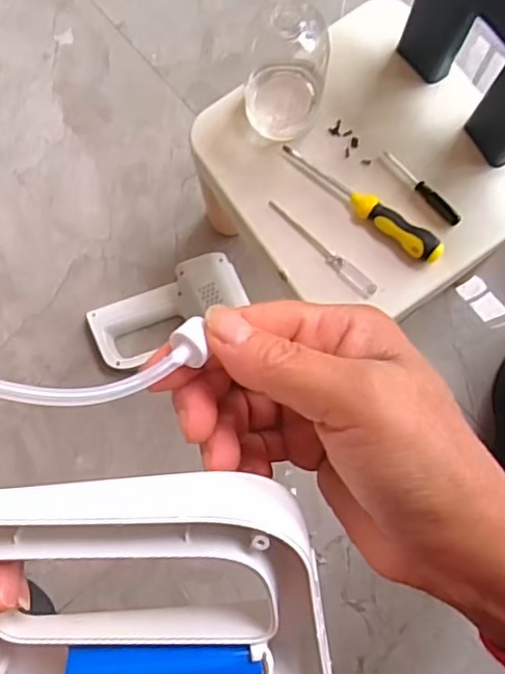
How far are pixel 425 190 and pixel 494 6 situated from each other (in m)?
0.142

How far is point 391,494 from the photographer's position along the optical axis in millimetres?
186

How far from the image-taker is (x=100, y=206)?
2.606ft

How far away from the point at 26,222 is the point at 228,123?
36.7 centimetres

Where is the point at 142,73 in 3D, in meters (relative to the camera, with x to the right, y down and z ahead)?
(-0.146, -0.351, 0.820)

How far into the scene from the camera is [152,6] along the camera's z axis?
2.733 ft

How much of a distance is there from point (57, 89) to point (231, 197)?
42.1 cm

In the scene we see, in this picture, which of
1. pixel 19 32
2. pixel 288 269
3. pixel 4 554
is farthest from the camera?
pixel 19 32

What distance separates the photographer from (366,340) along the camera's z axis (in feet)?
0.674

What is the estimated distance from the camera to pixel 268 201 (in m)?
0.546

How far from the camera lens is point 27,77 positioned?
2.705 feet

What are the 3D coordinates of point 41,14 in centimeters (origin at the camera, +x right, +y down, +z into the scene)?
(-29.0, -44.2, 83.8)

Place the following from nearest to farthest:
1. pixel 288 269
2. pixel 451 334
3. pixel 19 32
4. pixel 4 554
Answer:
1. pixel 4 554
2. pixel 288 269
3. pixel 451 334
4. pixel 19 32

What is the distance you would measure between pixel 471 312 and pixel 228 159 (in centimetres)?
36.3

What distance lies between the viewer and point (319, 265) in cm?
53.5

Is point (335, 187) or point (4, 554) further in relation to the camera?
point (335, 187)

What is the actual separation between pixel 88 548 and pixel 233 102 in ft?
1.494

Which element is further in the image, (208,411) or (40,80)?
(40,80)

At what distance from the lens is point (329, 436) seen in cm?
19.0

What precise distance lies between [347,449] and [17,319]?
682mm

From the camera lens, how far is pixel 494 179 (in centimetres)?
53.9

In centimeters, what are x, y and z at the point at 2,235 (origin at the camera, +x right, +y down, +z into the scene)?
(-32.8, -13.3, 79.4)
